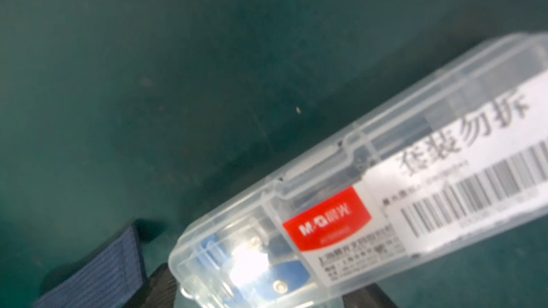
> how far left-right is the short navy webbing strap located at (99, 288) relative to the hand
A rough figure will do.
It comes to 7 cm left.
